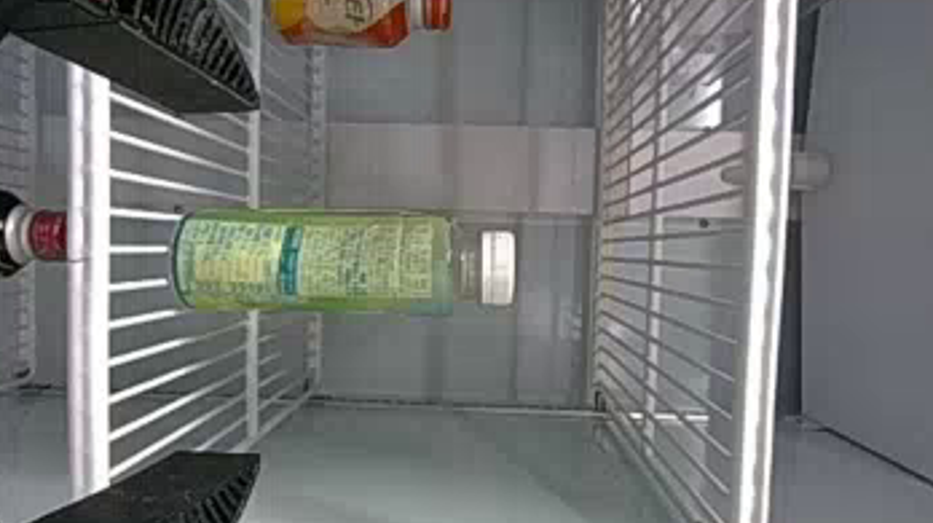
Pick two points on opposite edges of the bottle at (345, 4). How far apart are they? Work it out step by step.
Real span ≈ 12.7 cm
Opposite edges: (272, 4), (451, 4)
Span in the image = 451 − 272 = 179 px
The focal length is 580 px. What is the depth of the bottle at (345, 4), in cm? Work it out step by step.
Depth = focal length × real span / span in the image = 580 × 12.7 / 179 = 41.2 cm
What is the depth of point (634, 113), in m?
0.496
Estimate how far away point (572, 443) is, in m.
0.468
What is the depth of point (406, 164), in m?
0.570
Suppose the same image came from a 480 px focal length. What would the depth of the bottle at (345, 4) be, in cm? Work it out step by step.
Depth = focal length × real span / span in the image = 480 × 12.7 / 179 = 34.1 cm
